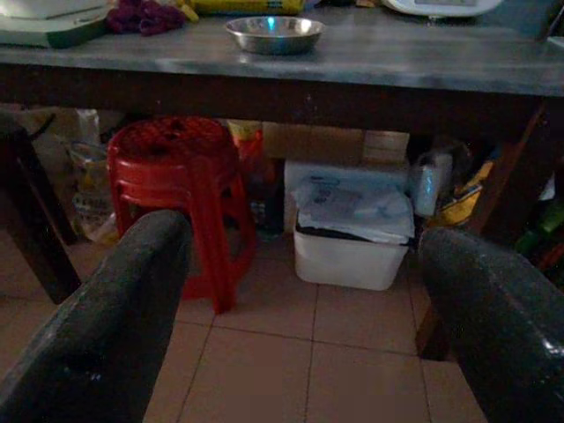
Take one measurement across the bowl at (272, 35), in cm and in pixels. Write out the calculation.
True span ≈ 12.7 cm
Edge pixels: (232, 35), (320, 35)
Span in the image = 320 − 232 = 88 px
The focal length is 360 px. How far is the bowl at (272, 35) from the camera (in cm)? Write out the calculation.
Distance from the camera = focal length × true span / span in the image = 360 × 12.7 / 88 = 52.0 cm
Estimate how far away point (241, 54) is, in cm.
52.0
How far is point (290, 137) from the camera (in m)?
1.055
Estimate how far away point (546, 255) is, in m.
0.982
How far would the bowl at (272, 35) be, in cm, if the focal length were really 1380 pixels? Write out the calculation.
Distance from the camera = focal length × true span / span in the image = 1380 × 12.7 / 88 = 199.2 cm
